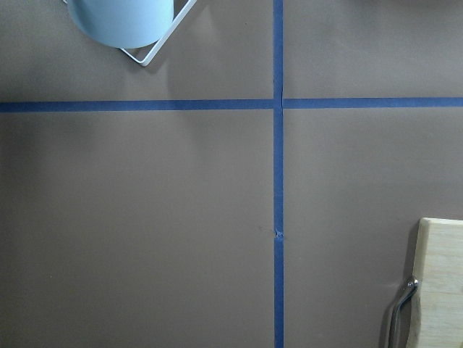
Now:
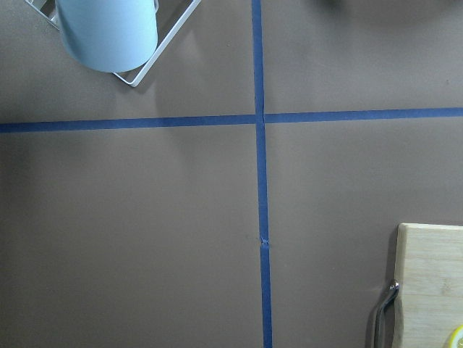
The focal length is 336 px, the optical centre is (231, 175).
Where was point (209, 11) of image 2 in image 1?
out of view
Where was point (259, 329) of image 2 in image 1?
[270, 323]
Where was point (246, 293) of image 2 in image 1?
[258, 287]
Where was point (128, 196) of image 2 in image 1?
[136, 182]
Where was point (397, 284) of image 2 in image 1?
[416, 281]
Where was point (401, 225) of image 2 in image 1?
[423, 219]
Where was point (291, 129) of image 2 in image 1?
[310, 115]
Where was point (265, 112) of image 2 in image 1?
[284, 97]
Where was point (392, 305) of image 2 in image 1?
[409, 302]
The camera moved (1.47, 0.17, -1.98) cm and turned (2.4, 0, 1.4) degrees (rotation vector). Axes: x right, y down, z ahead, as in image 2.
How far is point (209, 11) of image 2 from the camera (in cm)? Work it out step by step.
Match in image 1: out of view, so can't triangulate
Depth ≈ 35.7 cm
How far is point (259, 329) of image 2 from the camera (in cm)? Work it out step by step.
Match in image 1: (270, 323)
Lens distortion: small
Without the rotation = (270, 323) rotated by (-2.4, 0, -1.4) degrees = (275, 339)
Parallax in x = 275 - 259 = 16 px
Pixels from centre = 275 - 231 = 44 px
Depth = (focal length * move right - pixels from centre * move ahead) / parallax = (336 * 1.47 - 44 * (-1.98)) / 16 = (493.92 - (-87.12)) / 16 = 581.04 / 16 = 36.3 cm
